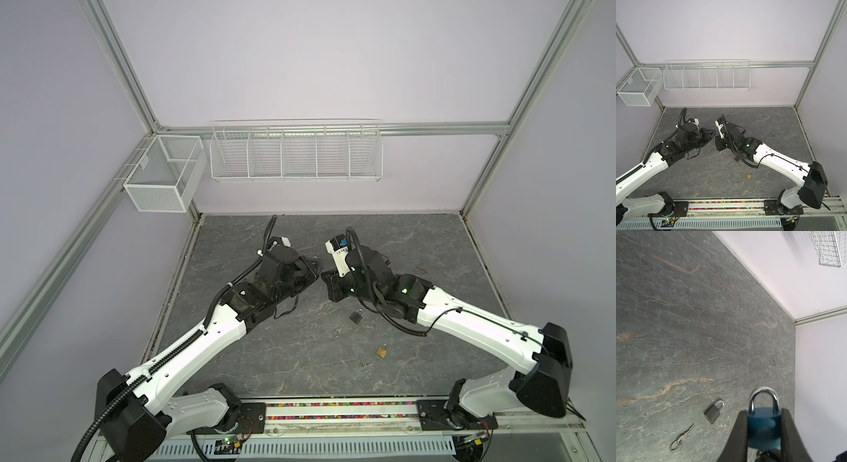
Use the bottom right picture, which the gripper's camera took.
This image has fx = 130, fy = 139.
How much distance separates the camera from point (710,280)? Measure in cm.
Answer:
39.4
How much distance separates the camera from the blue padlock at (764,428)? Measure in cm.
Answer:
7.6
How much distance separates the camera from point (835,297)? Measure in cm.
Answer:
55.2
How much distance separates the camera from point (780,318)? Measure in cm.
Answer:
63.4
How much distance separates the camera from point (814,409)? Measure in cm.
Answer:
58.3
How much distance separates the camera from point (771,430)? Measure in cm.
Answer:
7.3
